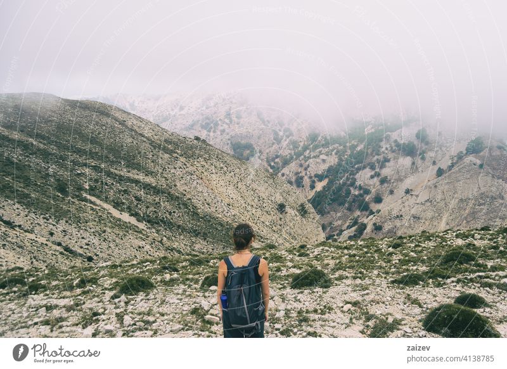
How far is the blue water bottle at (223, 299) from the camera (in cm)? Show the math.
Edges: (223, 292), (223, 308)
Physical span ≈ 30.3 cm
Apparent span = 308 - 292 = 16 px
Focal length ≈ 340 px
Depth = focal length * physical span / apparent span = 340 * 30.3 / 16 = 643.9 cm
